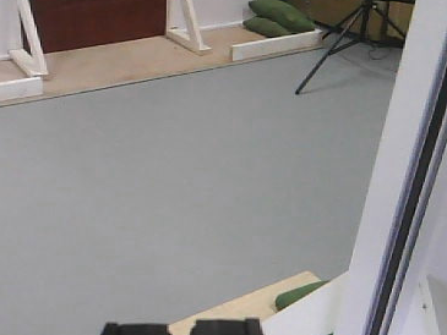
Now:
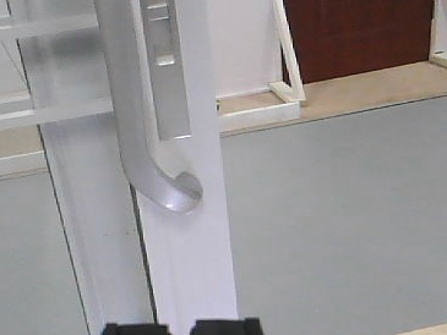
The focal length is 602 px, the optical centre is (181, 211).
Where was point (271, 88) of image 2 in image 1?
[11, 56]
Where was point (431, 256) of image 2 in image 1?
[168, 248]
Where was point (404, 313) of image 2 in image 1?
[145, 311]
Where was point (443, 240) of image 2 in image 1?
[179, 230]
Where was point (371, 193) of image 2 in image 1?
[114, 182]
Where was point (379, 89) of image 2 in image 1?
[120, 64]
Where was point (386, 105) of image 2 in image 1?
[127, 83]
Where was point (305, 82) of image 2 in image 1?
[47, 52]
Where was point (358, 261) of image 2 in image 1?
[102, 258]
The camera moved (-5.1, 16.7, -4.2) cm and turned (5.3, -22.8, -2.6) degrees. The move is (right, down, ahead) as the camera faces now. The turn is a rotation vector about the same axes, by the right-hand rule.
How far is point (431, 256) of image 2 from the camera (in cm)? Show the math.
In image 1: (168, 248)
Lens distortion: small
With the camera's turn undone = (168, 248) rotated by (-5.3, 22.8, 2.6) degrees = (417, 315)
Shift in y = 315 - 256 = 59 px
Pixels from centre = 315 - 211 = 104 px
Depth = (focal length * move down - pixels from centre * move ahead) / shift = (602 * 16.7 - 104 * (-4.2)) / 59 = (10053.4 - (-436.8)) / 59 = 10490.2 / 59 = 177.8 cm
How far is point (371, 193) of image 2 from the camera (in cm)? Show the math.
In image 1: (114, 182)
Lens distortion: small
With the camera's turn undone = (114, 182) rotated by (-5.3, 22.8, 2.6) degrees = (359, 241)
Shift in y = 241 - 193 = 48 px
Pixels from centre = 241 - 211 = 30 px
Depth = (focal length * move down - pixels from centre * move ahead) / shift = (602 * 16.7 - 30 * (-4.2)) / 48 = (10053.4 - (-126)) / 48 = 10179.4 / 48 = 212.1 cm
